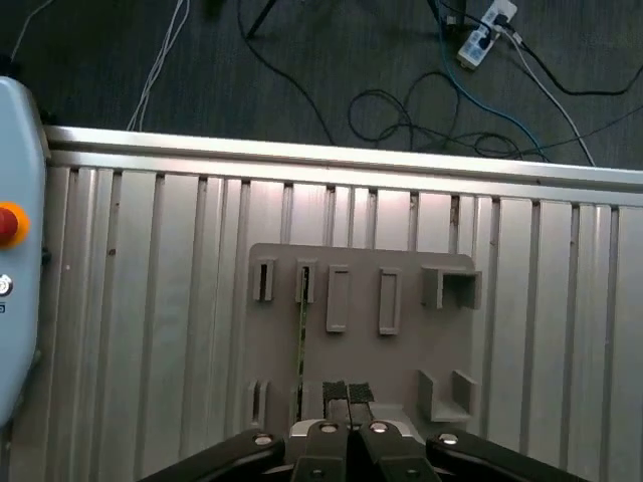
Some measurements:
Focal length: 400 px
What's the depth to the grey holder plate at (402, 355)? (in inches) 14.3 inches.
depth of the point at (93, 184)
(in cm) 36.8 centimeters.
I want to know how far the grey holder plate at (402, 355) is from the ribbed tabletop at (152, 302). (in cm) 23.5 centimeters.
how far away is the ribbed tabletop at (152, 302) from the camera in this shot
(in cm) 36.4 centimeters.
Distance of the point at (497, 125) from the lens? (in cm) 124.2 centimeters.
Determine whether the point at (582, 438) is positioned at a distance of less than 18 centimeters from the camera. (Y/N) N.
